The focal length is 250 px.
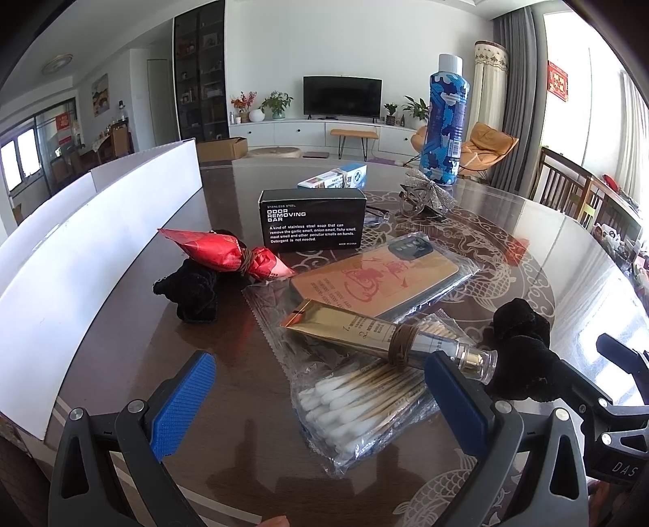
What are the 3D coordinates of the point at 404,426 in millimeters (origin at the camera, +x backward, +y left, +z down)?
(-126, -52, 87)

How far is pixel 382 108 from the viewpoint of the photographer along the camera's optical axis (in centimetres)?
231.8

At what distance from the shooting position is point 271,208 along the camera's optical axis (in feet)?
0.745

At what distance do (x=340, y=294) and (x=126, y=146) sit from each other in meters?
4.723

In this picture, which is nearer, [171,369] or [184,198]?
[171,369]

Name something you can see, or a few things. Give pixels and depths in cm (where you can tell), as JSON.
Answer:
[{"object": "gold tube", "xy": [365, 334], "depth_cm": 14.6}, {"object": "white storage box", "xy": [81, 259]}, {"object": "black box", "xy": [312, 221], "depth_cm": 24.2}, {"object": "red wrapped packet", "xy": [227, 253], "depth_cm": 18.0}]

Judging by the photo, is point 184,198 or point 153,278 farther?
point 184,198

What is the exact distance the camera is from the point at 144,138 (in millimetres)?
3091

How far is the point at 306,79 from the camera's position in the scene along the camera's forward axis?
2.207 meters

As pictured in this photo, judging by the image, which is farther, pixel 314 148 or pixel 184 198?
pixel 314 148

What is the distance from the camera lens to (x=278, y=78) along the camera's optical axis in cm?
225.1

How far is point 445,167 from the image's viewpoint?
42.6cm

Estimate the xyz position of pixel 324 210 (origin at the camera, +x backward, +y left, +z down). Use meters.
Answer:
(-0.236, -0.006, -0.069)

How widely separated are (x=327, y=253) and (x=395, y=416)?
7.15 inches

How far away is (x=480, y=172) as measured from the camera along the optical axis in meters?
1.643

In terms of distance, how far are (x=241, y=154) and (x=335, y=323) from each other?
9.913ft

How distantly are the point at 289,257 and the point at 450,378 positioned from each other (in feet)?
0.665

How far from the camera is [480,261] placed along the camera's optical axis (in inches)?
10.27
